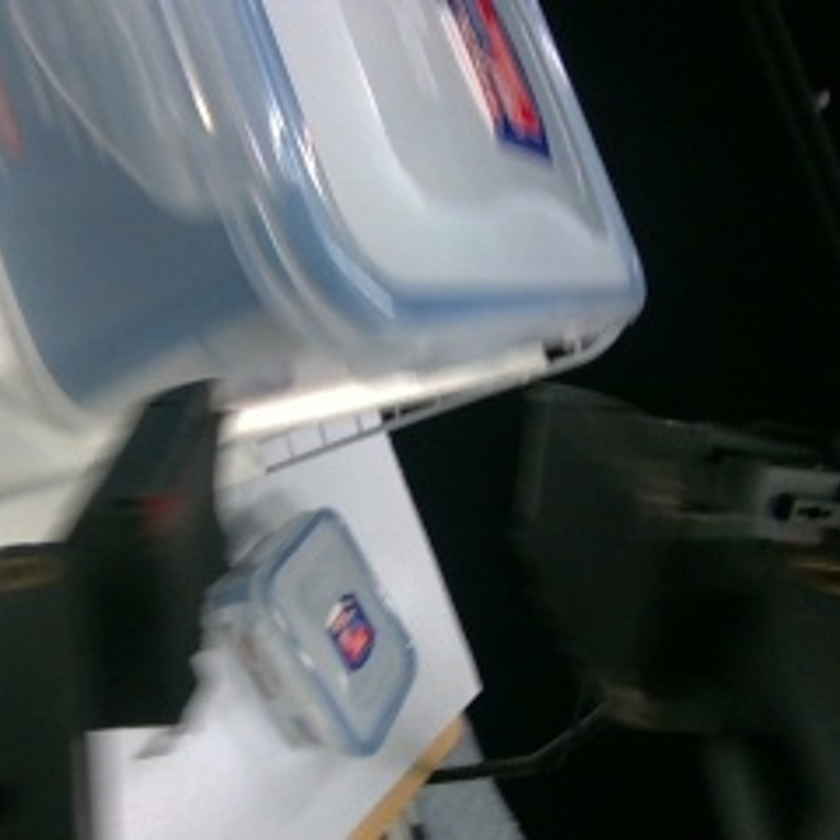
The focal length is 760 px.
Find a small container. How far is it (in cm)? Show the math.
Position in the image: (306, 621)
Edge pixels: (259, 546), (381, 742)
Apparent size = √((381 - 259)² + (742 - 546)²) = 231 px
Physical size ≈ 12.8 cm
Depth = focal length × physical size / apparent size = 760 × 12.8 / 231 = 42.1 cm
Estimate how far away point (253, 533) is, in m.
0.468
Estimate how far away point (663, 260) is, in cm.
107.5
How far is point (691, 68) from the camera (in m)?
1.015
